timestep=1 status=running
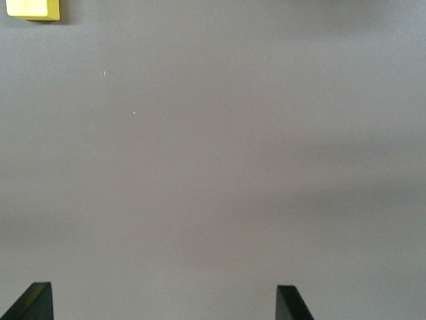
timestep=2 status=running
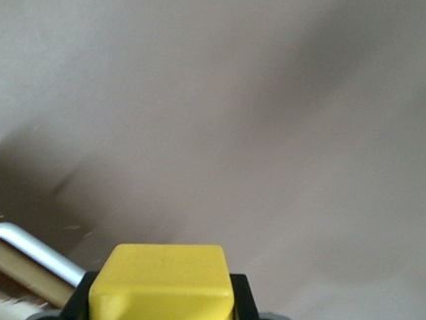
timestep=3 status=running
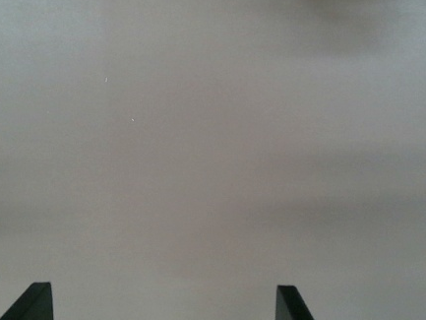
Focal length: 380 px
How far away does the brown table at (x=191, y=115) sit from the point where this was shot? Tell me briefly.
About 54.8 cm.
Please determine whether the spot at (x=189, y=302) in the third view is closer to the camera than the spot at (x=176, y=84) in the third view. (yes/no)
no
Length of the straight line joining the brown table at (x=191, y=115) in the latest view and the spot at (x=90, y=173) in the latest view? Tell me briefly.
17.4 cm
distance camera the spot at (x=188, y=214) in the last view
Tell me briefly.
It's 58.5 cm away.
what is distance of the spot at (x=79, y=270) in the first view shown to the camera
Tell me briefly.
That's 59.2 cm.
